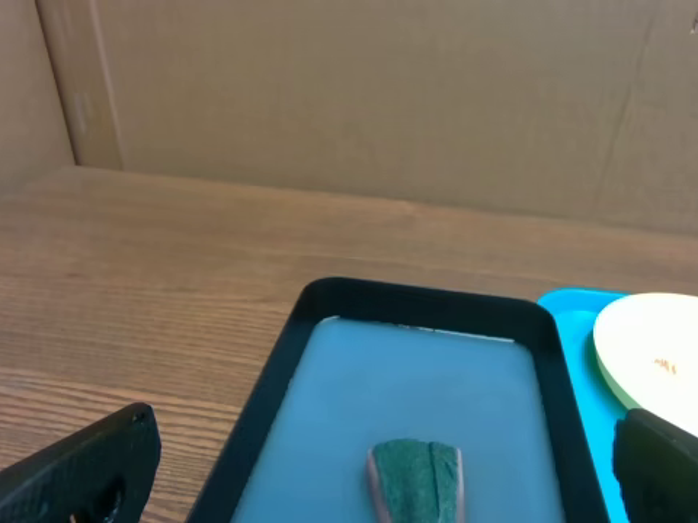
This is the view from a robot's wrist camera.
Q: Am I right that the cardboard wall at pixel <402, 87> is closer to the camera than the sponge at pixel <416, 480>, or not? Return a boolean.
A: False
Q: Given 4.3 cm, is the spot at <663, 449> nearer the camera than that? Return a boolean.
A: False
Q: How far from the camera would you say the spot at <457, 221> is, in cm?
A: 56.3 cm
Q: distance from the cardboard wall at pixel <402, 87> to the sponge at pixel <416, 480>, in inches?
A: 17.5 in
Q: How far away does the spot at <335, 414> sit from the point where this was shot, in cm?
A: 30.1 cm
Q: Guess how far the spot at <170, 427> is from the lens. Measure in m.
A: 0.300 m
